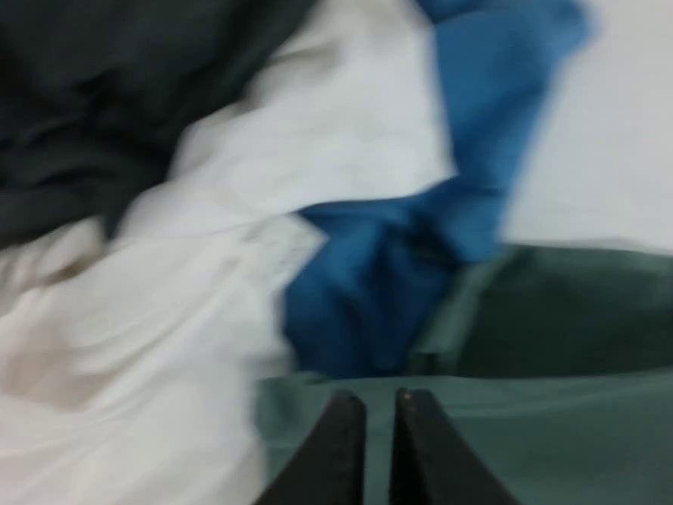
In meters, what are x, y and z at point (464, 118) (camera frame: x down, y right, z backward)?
(-0.047, 0.045, -0.238)

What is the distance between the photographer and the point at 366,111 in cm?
21.6

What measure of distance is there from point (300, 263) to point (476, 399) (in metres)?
0.08

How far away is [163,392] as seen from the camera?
240mm

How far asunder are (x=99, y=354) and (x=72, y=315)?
16 millimetres

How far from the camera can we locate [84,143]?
0.747 ft

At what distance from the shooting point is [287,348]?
0.24 m

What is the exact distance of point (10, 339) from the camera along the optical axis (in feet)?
0.73

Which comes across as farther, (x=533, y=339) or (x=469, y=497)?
(x=533, y=339)

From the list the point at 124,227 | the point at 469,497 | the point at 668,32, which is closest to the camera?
the point at 469,497

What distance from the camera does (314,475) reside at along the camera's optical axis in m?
0.09

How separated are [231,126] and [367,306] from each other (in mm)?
81

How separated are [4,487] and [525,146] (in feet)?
0.71

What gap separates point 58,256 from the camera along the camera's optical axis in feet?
0.74

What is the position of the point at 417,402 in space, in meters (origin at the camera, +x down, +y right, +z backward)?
(0.024, 0.013, -0.107)

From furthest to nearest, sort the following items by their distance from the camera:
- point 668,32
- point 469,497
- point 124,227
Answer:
1. point 668,32
2. point 124,227
3. point 469,497

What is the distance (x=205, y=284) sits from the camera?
0.21 meters

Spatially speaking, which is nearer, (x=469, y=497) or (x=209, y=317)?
(x=469, y=497)

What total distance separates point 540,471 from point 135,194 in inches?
6.61

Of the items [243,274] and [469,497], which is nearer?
[469,497]

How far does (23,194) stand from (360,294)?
0.12 meters

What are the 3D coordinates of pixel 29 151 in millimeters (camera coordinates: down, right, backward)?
(-33, -100, -231)

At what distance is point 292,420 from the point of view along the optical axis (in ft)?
0.77
